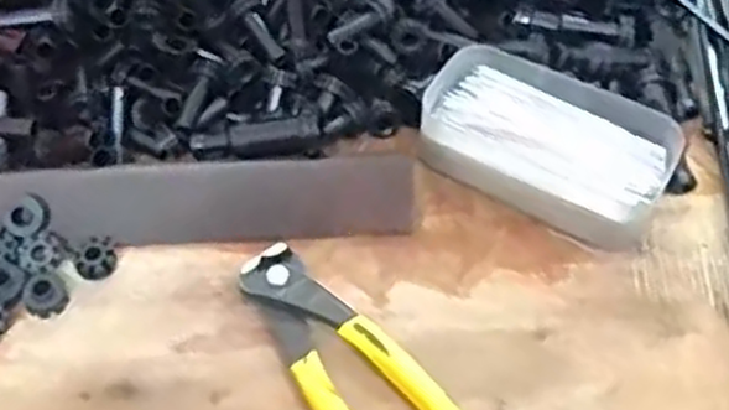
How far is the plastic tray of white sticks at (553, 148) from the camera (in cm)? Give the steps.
Opposite edges: (429, 84), (665, 196)
Physical size ~ 12.9 cm
Apparent size = sqrt((665 - 429)**2 + (196 - 84)**2) = 261 px
Focal length ~ 920 px
Distance from the camera = focal length * physical size / apparent size = 920 * 12.9 / 261 = 45.5 cm
